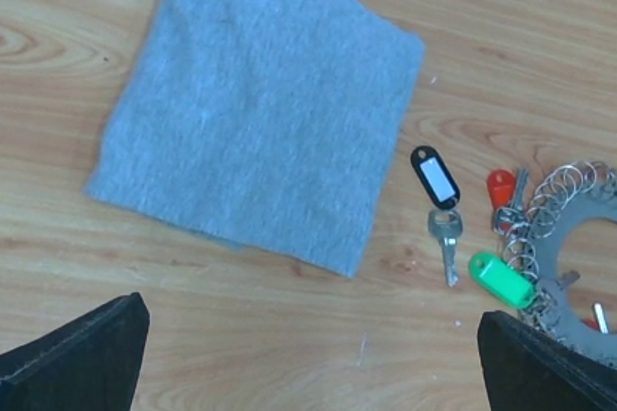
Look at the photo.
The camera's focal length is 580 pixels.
Compared with the spot now at the image centre, does the small key located at [445, 224] slip out of the picture earlier or later when the camera turns right?
Answer:
Later
Using the usual image convention with the origin at the top-left corner, which has a greater row index: the grey cloth square or the small key located at [445, 224]?
Answer:
The small key
Trimming the image upward from its lower edge, which of the small key located at [445, 224] or the grey cloth square is the last to be trimmed off?
Answer:
The grey cloth square
To get farther from the small key located at [445, 224], which way should the gripper slide sideways in the camera's view, right or left?
Answer:
Left
